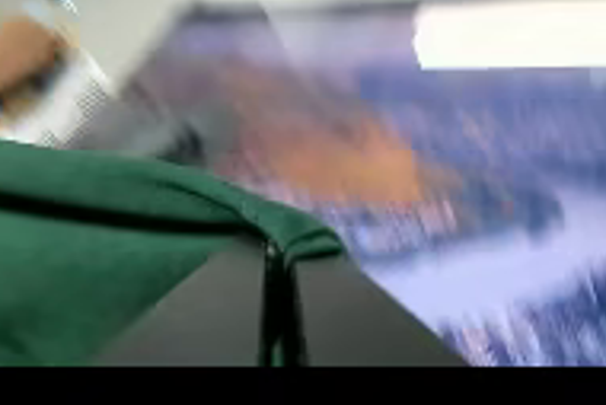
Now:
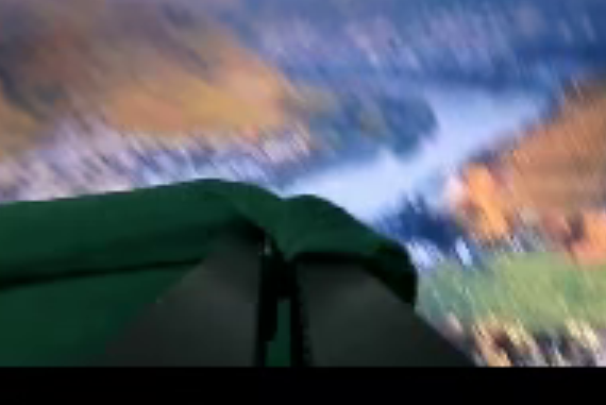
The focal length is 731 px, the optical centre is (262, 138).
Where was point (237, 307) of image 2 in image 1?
on the gripper
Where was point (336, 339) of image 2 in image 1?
on the gripper
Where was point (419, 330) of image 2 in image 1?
on the gripper
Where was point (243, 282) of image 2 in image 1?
on the gripper
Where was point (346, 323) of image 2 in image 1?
on the gripper
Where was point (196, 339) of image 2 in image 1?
on the gripper
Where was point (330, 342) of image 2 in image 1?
on the gripper
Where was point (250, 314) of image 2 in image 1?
on the gripper
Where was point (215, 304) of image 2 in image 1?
on the gripper
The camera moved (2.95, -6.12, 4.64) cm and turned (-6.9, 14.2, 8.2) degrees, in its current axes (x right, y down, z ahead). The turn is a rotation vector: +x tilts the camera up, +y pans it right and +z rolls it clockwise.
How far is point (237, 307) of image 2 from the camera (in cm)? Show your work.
Match in image 1: it moves with the camera, so can't triangulate
Depth ≈ 11.7 cm
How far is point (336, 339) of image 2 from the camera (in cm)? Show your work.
Match in image 1: it moves with the camera, so can't triangulate
Depth ≈ 10.8 cm
